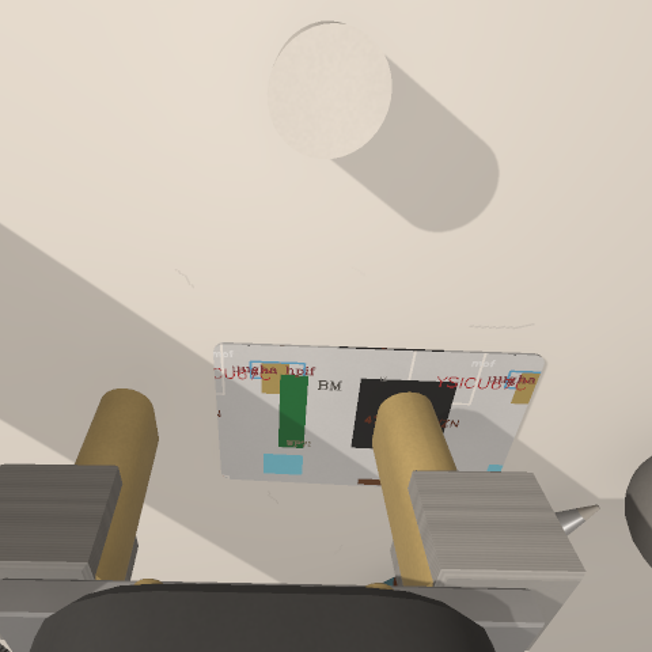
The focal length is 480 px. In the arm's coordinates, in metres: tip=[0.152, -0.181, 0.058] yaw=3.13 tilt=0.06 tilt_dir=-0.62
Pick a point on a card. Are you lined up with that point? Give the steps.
Card: at (338, 401)
Where the gripper would land: (267, 389)
Gap right in the image ≈ 0.020 m
Gap up in the image ≈ -0.004 m
Image right, in the arm's axes = (cos(yaw), sin(yaw)) = (cos(3.13), sin(3.13)) = (-1.000, 0.012)
Image up, in the arm's axes = (-sin(yaw), cos(yaw)) = (-0.012, -1.000)
Move = gap right × image right + gap up × image up = 0.020 × (-1.000, 0.012) + (-0.004) × (-0.012, -1.000) = (-0.020, 0.004) m
New position = tip + move = (0.152, -0.181) + (-0.020, 0.004) = (0.132, -0.177) m
Distance to move = √((-0.020)² + 0.004²) = 0.02040 m
Lined up (within 0.02 m)? 0.02040 ≥ 0.02, so no
